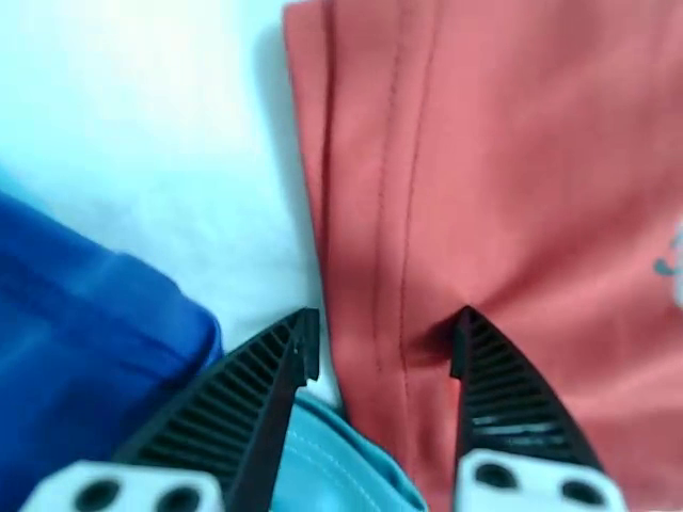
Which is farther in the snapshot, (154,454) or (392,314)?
(392,314)

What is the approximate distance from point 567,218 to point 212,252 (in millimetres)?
84

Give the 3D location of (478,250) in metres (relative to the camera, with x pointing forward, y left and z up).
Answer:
(0.117, -0.033, 0.001)

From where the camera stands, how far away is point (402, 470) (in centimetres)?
13.5

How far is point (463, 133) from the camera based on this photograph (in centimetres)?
10.7

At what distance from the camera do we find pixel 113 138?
0.331 ft

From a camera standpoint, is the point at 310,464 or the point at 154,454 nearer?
the point at 154,454

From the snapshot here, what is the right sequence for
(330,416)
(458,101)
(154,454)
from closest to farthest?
(154,454) < (458,101) < (330,416)

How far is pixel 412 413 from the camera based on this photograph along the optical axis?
13.3cm

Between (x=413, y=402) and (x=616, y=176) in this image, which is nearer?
(x=616, y=176)

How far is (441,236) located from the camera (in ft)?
0.372

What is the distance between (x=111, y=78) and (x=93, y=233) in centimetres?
3.5

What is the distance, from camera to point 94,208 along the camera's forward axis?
0.107m

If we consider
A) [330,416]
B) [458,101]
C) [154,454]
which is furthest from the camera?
[330,416]

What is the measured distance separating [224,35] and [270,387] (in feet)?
0.228

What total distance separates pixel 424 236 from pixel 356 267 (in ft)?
0.057

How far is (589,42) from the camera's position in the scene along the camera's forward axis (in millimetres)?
103

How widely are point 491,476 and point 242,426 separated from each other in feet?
0.145

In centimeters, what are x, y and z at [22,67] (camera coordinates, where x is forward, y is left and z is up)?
(9.5, 6.3, 3.7)

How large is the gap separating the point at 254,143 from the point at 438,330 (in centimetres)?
6.4

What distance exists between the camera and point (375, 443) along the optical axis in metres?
0.134

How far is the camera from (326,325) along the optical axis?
124 mm

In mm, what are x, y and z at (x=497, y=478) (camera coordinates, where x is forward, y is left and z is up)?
(77, -25, -35)
